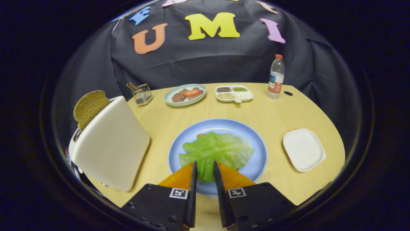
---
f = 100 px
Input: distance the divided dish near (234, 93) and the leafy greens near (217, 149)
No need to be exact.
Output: 32 centimeters
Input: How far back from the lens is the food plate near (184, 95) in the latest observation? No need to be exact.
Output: The camera is 46 centimeters from the food plate near (184, 95) in the latest observation.
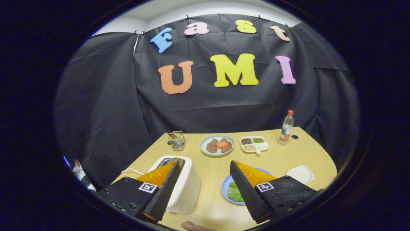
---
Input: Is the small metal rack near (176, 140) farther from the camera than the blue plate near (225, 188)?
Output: Yep
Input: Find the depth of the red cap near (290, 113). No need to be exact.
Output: Depth: 41 centimeters.
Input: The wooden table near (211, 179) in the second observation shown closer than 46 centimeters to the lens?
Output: Yep
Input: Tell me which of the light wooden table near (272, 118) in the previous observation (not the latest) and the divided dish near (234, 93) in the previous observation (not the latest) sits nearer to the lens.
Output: That would be the light wooden table.
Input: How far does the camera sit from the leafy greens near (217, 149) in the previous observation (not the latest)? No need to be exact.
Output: Approximately 18 centimeters.
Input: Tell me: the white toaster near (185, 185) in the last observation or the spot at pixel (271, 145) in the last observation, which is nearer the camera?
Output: The white toaster near (185, 185) in the last observation is nearer the lens.
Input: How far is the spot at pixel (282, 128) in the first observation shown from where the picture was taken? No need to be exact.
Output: About 25 centimeters from the camera.
